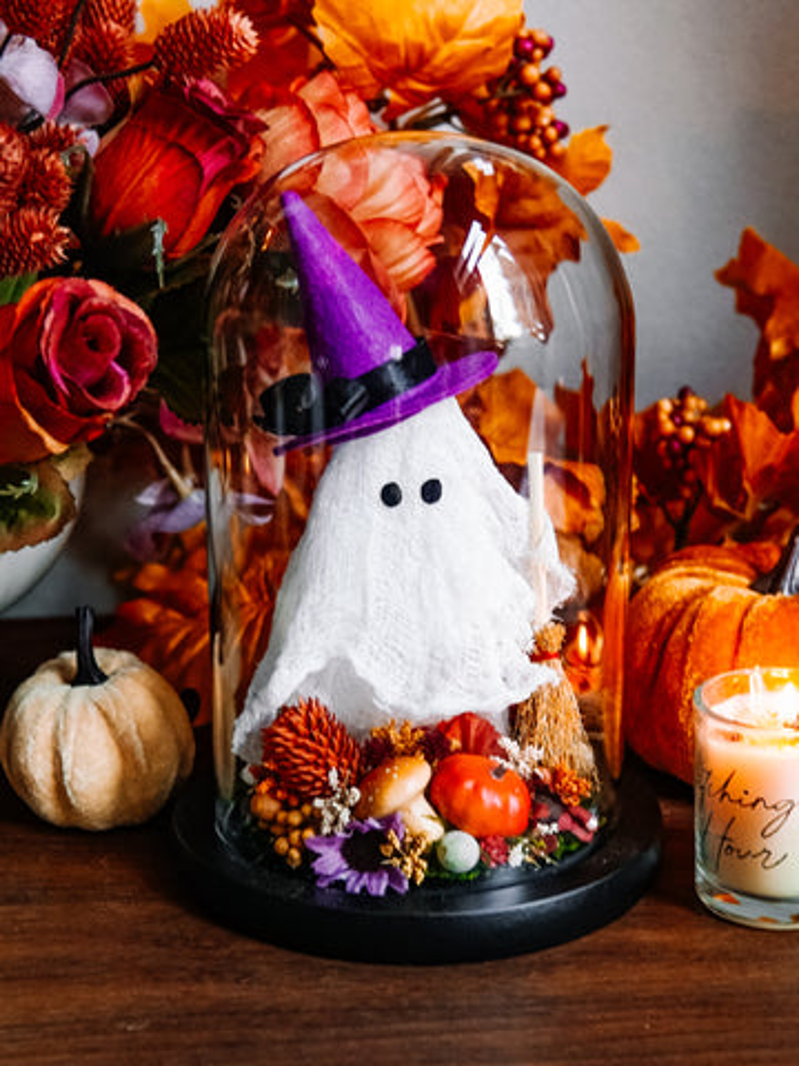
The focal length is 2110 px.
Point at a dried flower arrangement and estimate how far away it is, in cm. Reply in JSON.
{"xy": [409, 800], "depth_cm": 66.1}
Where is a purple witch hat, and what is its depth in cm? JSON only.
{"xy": [354, 352], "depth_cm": 67.1}
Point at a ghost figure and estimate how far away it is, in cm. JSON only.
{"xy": [393, 527], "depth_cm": 68.5}
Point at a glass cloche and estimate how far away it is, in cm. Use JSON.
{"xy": [420, 518], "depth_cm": 68.5}
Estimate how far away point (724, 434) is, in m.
0.836
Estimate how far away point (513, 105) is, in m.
0.829
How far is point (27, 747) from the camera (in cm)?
71.2
